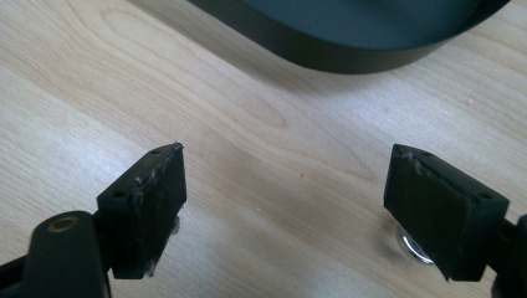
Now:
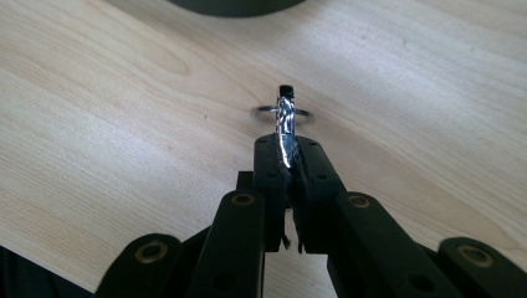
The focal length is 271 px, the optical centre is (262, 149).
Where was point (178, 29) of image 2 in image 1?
[277, 79]
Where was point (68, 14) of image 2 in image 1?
[156, 54]
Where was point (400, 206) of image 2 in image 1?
hidden
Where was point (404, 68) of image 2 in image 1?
[510, 137]
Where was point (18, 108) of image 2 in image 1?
[80, 152]
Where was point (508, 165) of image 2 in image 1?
out of view
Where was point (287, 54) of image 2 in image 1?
[392, 114]
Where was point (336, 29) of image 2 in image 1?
[441, 93]
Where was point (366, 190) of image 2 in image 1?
hidden
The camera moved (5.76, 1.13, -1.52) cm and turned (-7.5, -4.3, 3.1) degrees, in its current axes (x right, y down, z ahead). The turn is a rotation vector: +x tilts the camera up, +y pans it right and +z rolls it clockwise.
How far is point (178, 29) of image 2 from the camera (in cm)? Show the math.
Same point in image 1: (277, 79)
Lens distortion: small
Without the rotation = (277, 79) rotated by (7.5, 4.3, -3.1) degrees = (294, 38)
Parallax in x = 294 - 178 = 116 px
Pixels from centre = 294 - 262 = 32 px
Depth = (focal length × move right - pixels from centre × move ahead) / parallax = (271 × 5.76 - 32 × (-1.52)) / 116 = (1560.96 - (-48.64)) / 116 = 1609.6 / 116 = 13.9 cm
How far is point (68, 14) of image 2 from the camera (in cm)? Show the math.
Same point in image 1: (156, 54)
Lens distortion: small
Without the rotation = (156, 54) rotated by (7.5, 4.3, -3.1) degrees = (168, 21)
Parallax in x = 168 - 68 = 100 px
Pixels from centre = 168 - 262 = -94 px
Depth = (focal length × move right - pixels from centre × move ahead) / parallax = (271 × 5.76 - (-94) × (-1.52)) / 100 = (1560.96 - 142.88) / 100 = 1418.08 / 100 = 14.2 cm
